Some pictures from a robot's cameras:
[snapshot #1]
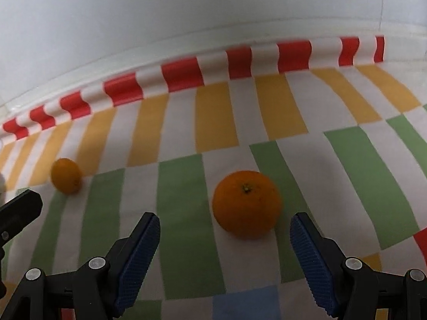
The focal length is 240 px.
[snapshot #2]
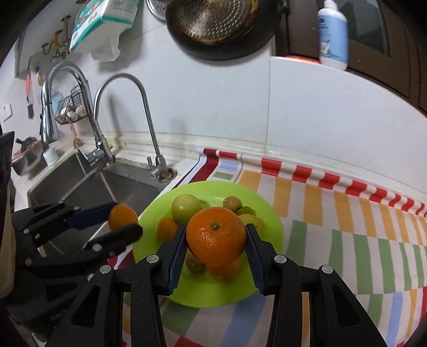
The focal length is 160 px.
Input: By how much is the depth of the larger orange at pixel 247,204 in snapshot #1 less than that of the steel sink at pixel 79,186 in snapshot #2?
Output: 10.8 inches
